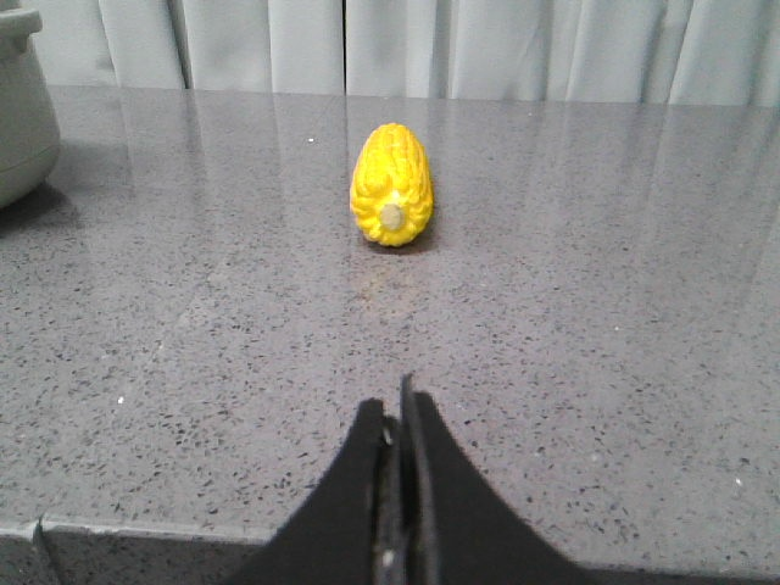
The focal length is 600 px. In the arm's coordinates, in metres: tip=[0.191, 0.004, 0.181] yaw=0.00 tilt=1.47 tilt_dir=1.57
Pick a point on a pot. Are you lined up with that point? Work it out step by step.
Pot: pixel (21, 109)
Where the gripper would land if lowered straight down: below the picture
Offset right in the picture ≈ -0.224 m
Offset up in the picture ≈ 0.279 m
Picture right, in the arm's axes = (cos(yaw), sin(yaw)) = (cos(0.00), sin(0.00)) = (1.000, 0.000)
Picture up, in the arm's axes = (-sin(yaw), cos(yaw)) = (0.000, 1.000)
Move = offset right × picture right + offset up × picture up = -0.224 × (1.000, 0.000) + 0.279 × (0.000, 1.000) = (-0.224, 0.279) m
Target = tip + move = (0.191, 0.004) + (-0.224, 0.279) = (-0.033, 0.283) m
Distance to move = √((-0.224)² + 0.279²) = 0.358 m
Lined up (within 0.02 m)? 0.358 ≥ 0.02, so no
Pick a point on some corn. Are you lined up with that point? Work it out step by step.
Corn: pixel (391, 185)
Where the gripper would land if lowered straight down: below the picture
Offset right in the picture ≈ -0.002 m
Offset up in the picture ≈ 0.234 m
Picture right, in the arm's axes = (cos(yaw), sin(yaw)) = (cos(0.00), sin(0.00)) = (1.000, 0.000)
Picture up, in the arm's axes = (-sin(yaw), cos(yaw)) = (0.000, 1.000)
Move = offset right × picture right + offset up × picture up = -0.002 × (1.000, 0.000) + 0.234 × (0.000, 1.000) = (-0.002, 0.234) m
Target = tip + move = (0.191, 0.004) + (-0.002, 0.234) = (0.189, 0.238) m
Distance to move = √((-0.002)² + 0.234²) = 0.234 m
Lined up (within 0.02 m)? 0.234 ≥ 0.02, so no
